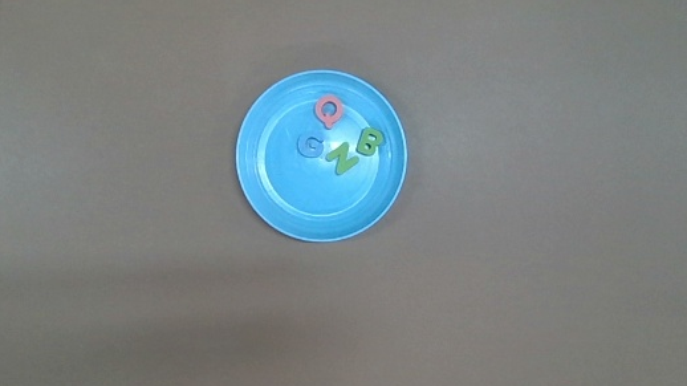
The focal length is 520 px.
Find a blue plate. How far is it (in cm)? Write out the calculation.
Position in the image: (269, 199)
Edges: (235, 156), (407, 156)
Apparent span = 407 - 235 = 172 px
True span ≈ 20.0 cm
Distance = focal length × true span / apparent span = 520 × 20.0 / 172 = 60.5 cm
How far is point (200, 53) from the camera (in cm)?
61.2
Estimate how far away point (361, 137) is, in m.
0.608
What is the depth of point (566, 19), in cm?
59.9
